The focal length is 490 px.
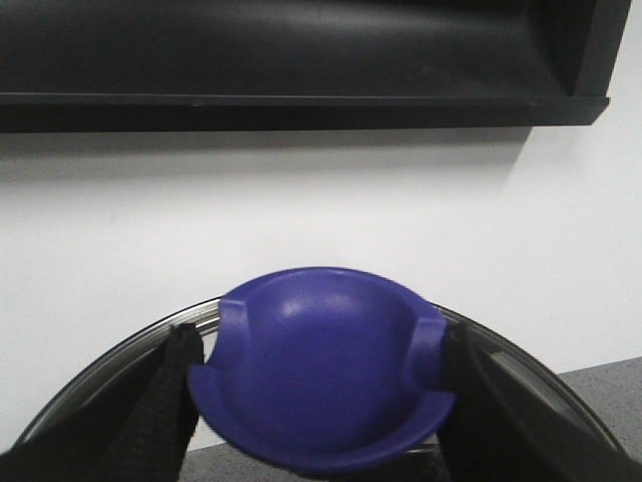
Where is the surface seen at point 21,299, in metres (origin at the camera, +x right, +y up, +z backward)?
(-0.220, -0.058, -0.366)

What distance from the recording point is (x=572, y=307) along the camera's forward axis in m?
0.55

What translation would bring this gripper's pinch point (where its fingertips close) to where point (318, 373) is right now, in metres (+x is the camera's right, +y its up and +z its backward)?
(0.000, -0.003, -0.002)

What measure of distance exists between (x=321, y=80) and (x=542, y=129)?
249 mm

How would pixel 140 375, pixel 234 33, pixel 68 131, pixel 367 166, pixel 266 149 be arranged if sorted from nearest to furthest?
pixel 140 375 → pixel 68 131 → pixel 234 33 → pixel 266 149 → pixel 367 166

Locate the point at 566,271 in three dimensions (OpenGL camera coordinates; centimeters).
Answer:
(26.2, -5.4, -53.4)

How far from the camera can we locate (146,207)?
1.226 feet

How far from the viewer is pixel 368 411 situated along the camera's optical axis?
109 mm

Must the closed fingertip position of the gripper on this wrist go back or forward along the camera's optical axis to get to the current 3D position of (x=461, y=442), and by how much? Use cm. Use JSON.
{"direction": "back", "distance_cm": 1.9}

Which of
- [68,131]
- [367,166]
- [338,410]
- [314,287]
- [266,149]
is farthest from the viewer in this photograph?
[367,166]

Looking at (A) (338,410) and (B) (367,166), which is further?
(B) (367,166)

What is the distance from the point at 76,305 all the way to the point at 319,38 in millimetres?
268

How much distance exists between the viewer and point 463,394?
0.315 feet

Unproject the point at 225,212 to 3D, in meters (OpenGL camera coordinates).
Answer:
(-0.077, 0.007, -0.396)

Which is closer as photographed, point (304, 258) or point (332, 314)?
point (332, 314)

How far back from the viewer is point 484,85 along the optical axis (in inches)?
14.71

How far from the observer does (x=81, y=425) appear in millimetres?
72

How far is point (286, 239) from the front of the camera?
42.1cm

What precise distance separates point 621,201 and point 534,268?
0.389 ft

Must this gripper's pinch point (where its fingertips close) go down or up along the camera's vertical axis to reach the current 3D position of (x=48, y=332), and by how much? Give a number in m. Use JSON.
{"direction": "down", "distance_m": 0.052}

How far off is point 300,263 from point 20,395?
9.53 inches

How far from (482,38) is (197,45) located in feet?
0.71

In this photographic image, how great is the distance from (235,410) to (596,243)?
534 millimetres

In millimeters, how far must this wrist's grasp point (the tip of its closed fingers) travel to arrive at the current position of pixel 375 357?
14

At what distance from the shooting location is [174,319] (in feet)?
0.57

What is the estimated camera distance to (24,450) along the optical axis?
6.5 centimetres
